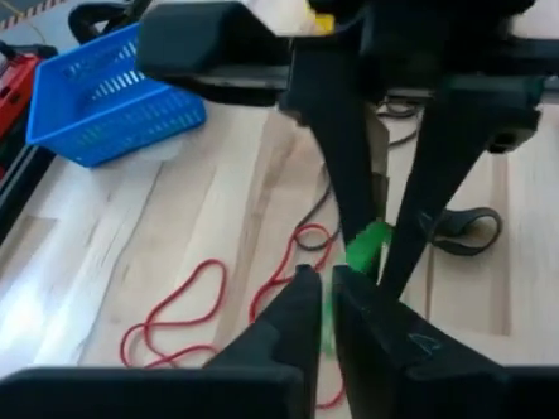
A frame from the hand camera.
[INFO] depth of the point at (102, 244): 33 centimetres
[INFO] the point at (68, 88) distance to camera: 41 centimetres
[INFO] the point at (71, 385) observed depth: 3 centimetres
